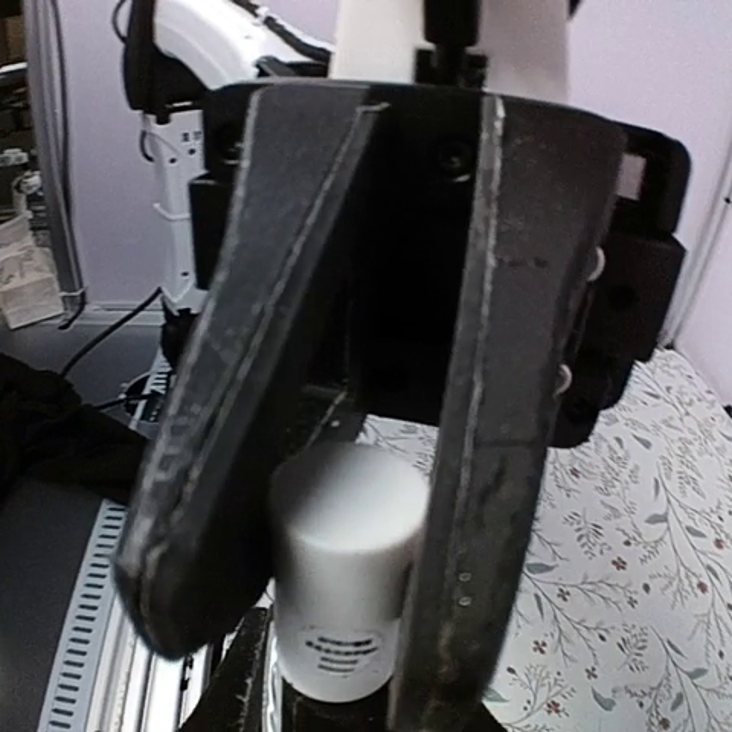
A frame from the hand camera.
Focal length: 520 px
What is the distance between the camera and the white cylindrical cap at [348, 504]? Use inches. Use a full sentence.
The photo places the white cylindrical cap at [348, 504] at a depth of 1.8 inches.
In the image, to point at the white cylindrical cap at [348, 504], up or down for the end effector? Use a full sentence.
As shown by the wrist cam, the gripper reaches the white cylindrical cap at [348, 504] in aim by moving up.
